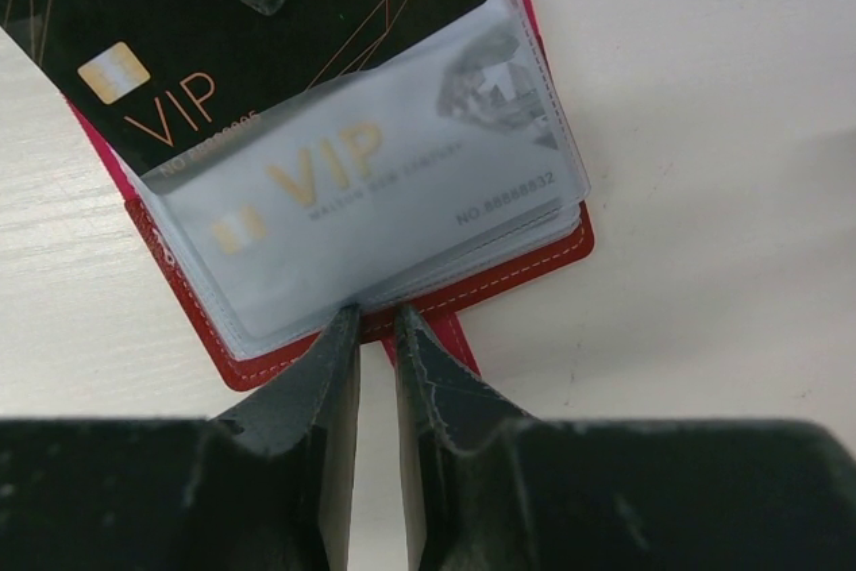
[request] Is the black credit card on the gripper's right or left side?
[reply] Left.
[request] Is the red card holder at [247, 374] left or right of the robot hand?
[reply] Left.
[request] Tell me how much farther the gripper must advance to line up with the black credit card. In centimeters, please. Roughly is fine.
[reply] Around 2 cm.
